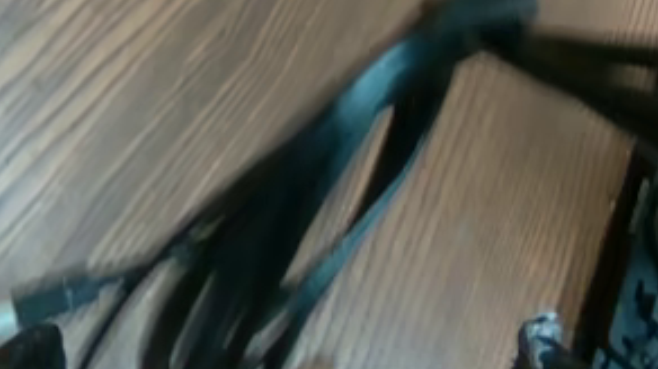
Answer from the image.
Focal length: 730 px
(1) What's the camera's distance to point 485,176 (cm)? No need to be exact.
Solution: 46
(2) What's the camera's distance to point 582,349 (cm)? No need to be exact.
Solution: 48
(3) What's the camera's distance to point 415,192 (cm)? No need to be exact.
Solution: 43
(4) What's the camera's distance to point 10,241 (cm)? No need to be exact.
Solution: 30
(5) What's the camera's distance to point 332,361 (cm)? No need to be exact.
Solution: 38
